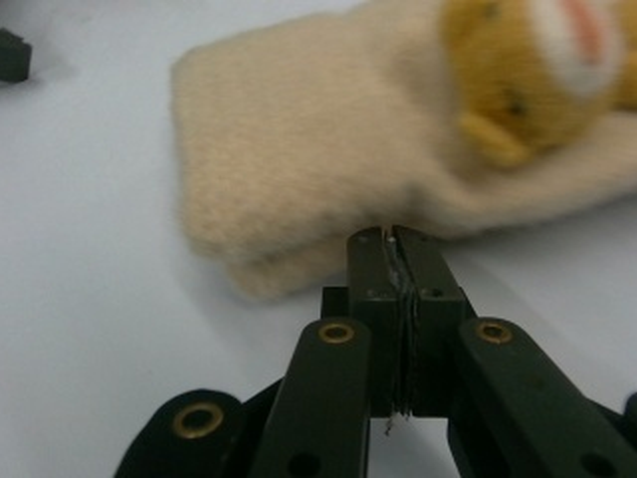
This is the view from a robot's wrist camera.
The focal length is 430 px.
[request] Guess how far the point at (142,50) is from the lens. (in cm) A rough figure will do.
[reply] Close to 20 cm.
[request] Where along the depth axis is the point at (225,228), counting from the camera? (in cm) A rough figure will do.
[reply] 11 cm from the camera.
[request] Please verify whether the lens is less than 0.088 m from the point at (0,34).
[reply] no
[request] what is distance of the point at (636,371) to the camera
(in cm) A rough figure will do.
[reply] Somewhere near 10 cm.
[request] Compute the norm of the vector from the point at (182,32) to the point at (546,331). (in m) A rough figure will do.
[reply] Estimated: 0.19 m.
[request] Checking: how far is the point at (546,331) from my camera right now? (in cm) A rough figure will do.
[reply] The point at (546,331) sits about 11 cm away.
